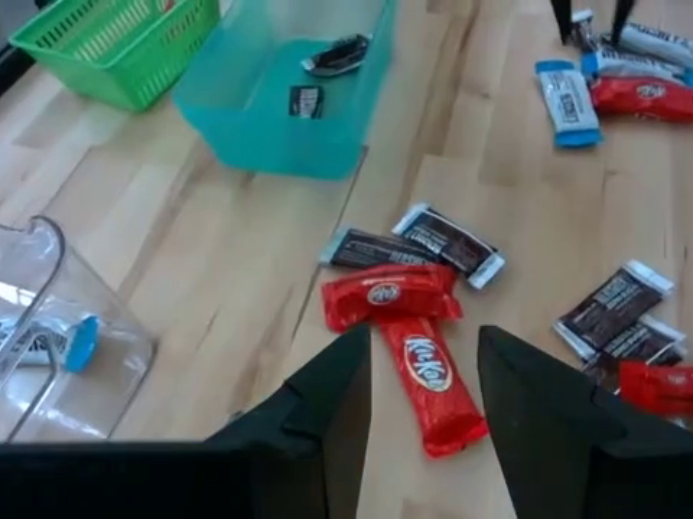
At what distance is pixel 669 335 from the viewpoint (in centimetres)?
24.6

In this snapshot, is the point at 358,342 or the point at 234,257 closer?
the point at 358,342

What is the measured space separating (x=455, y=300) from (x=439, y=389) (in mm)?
55

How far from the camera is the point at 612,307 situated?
0.26m

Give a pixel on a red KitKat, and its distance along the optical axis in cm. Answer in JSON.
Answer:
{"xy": [409, 339], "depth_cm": 26.3}

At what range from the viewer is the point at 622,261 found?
285mm

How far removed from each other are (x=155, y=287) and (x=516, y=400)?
0.29m

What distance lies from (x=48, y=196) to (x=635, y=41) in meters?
0.49

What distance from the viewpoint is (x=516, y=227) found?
12.19 inches

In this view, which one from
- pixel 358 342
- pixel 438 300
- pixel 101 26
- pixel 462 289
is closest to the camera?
pixel 358 342

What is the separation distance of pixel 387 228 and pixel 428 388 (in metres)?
0.12

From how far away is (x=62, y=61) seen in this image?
0.38 meters

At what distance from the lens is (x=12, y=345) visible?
0.20 m

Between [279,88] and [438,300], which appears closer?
[438,300]

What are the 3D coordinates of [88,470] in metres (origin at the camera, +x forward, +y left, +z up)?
(0.036, 0.019, -0.016)

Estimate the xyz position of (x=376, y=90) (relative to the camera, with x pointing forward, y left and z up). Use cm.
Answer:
(38.0, -2.5, 13.8)

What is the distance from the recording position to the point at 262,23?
41.6 cm

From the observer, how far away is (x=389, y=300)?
0.887 feet
